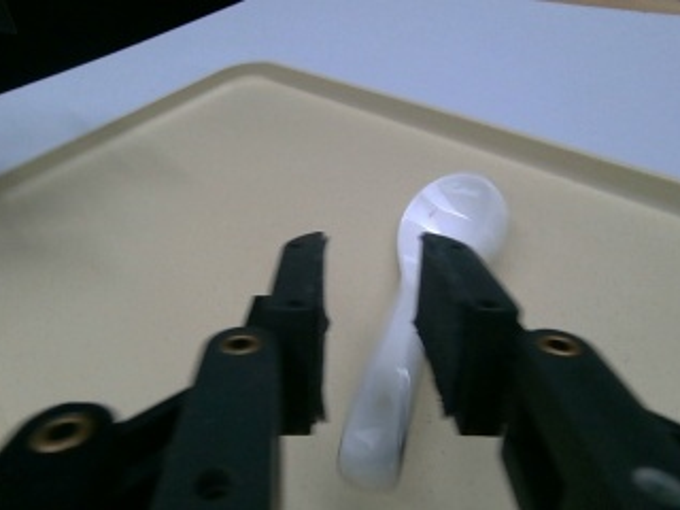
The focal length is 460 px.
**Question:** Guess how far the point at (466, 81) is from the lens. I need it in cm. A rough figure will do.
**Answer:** Estimated at 31 centimetres.

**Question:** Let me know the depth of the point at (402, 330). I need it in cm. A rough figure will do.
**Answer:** It's about 17 centimetres away.

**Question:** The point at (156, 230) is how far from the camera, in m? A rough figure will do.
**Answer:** 0.24 metres from the camera.

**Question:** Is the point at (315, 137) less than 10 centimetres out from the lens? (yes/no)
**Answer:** No

